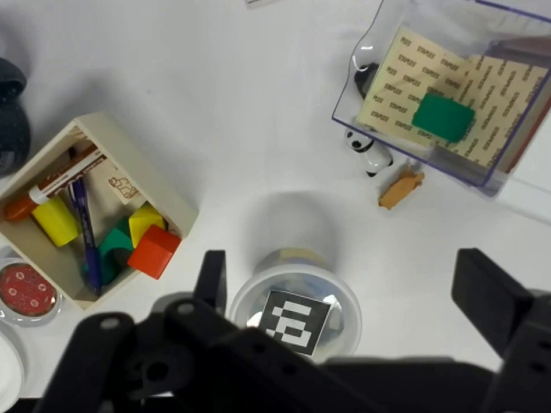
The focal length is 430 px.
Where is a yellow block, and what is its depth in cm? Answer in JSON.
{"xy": [145, 217], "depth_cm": 37.5}
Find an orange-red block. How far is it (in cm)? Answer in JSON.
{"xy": [156, 248], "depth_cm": 35.2}
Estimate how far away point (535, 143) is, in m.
0.256
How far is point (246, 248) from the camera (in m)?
0.450
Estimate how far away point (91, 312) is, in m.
0.472
